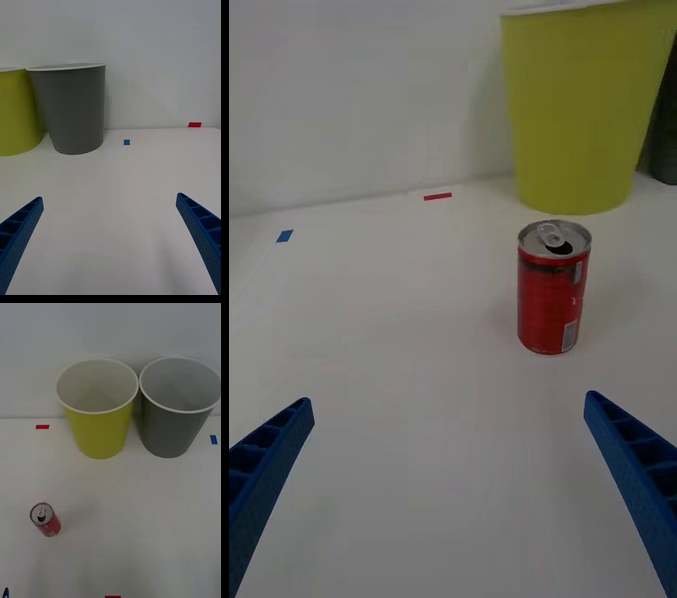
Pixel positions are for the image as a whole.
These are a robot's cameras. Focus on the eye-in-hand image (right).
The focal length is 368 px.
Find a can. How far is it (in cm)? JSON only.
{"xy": [552, 287], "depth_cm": 26.4}
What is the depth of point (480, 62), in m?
0.52
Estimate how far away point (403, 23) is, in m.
0.48
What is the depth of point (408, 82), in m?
0.52
